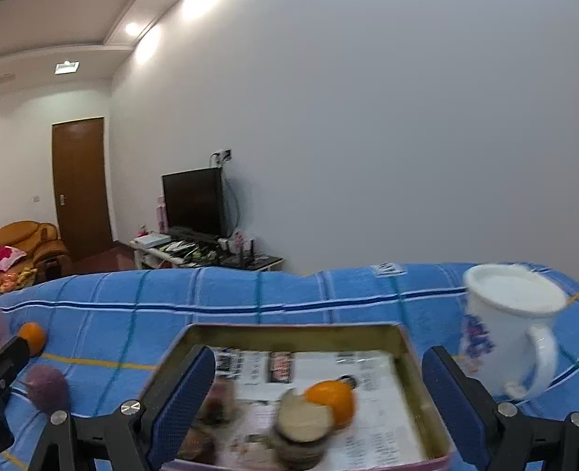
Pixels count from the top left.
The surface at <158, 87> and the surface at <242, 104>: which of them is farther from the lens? The surface at <158, 87>
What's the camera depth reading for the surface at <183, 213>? 2.03m
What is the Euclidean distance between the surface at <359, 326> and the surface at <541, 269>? 0.31m
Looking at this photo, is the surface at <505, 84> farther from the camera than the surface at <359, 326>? Yes
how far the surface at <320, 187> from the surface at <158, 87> 2.13m
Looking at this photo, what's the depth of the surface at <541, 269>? 0.29m
